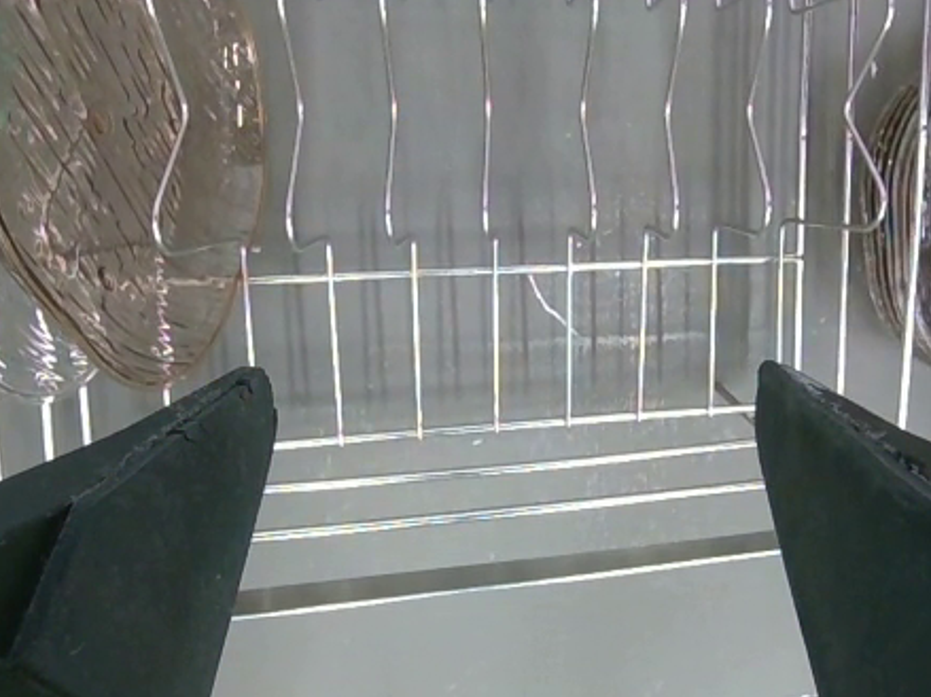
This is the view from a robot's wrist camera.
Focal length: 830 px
> In the approach direction, what's the distance between the fingertips and the dish rack near column 590, row 24? Use a full sentence.
Along the tool axis, the dish rack near column 590, row 24 sits beyond the tool tip by 21.3cm.
> How much do the fingers need to go left or right to get in line with the dish rack near column 590, row 24? Use a full sentence.
In the left-right direction, the dish rack near column 590, row 24 is displaced from the claw by 3.1cm right.
